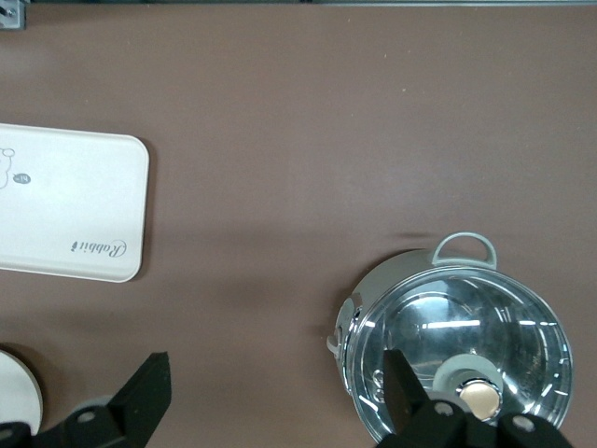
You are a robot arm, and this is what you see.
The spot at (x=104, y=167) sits 21.1 in from the camera.
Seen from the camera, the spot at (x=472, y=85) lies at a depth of 19.8 in.
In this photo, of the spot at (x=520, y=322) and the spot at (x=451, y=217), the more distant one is the spot at (x=451, y=217).
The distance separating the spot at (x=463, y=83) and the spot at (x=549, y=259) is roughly 10.9 in.
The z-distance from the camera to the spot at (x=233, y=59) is 20.5 in.
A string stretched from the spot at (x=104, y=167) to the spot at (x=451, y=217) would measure 20.3 in.
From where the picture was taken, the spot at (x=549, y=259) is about 20.1 in away.
